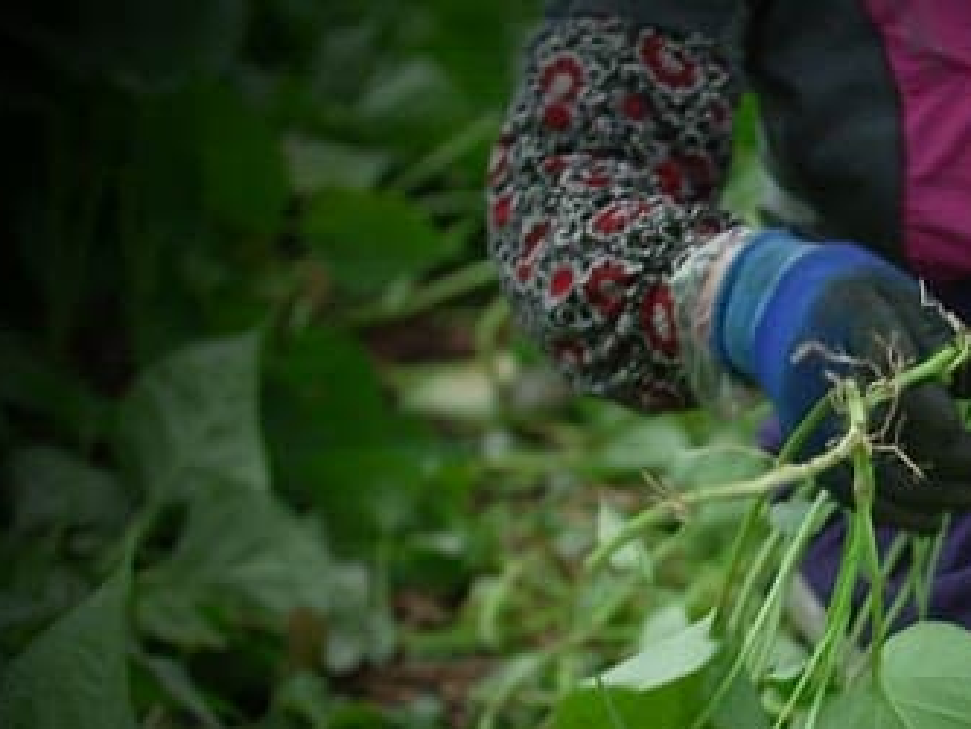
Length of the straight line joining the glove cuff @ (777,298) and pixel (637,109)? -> Around 220mm.
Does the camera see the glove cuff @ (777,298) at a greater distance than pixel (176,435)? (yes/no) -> no
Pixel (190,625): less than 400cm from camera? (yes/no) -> yes
